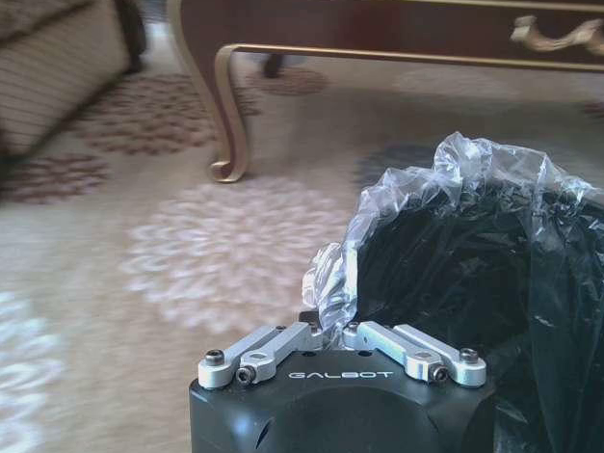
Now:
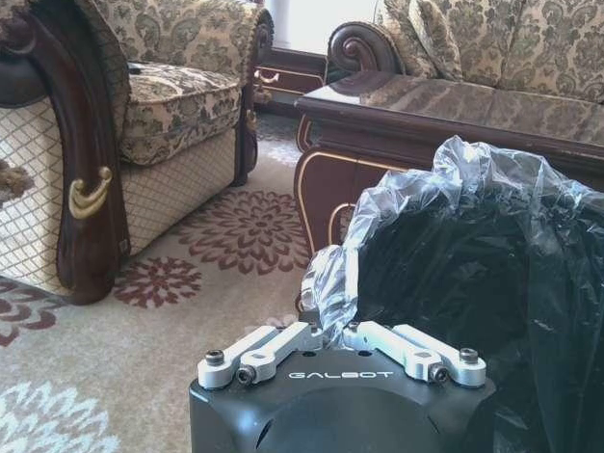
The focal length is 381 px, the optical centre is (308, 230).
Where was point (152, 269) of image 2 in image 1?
[47, 167]
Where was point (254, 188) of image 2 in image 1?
[153, 72]
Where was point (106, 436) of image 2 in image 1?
[29, 319]
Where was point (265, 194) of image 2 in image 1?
[166, 76]
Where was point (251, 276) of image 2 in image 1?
[163, 156]
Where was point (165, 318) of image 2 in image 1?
[71, 210]
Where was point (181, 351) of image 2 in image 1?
[96, 235]
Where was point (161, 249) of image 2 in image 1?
[55, 146]
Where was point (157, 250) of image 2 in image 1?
[50, 148]
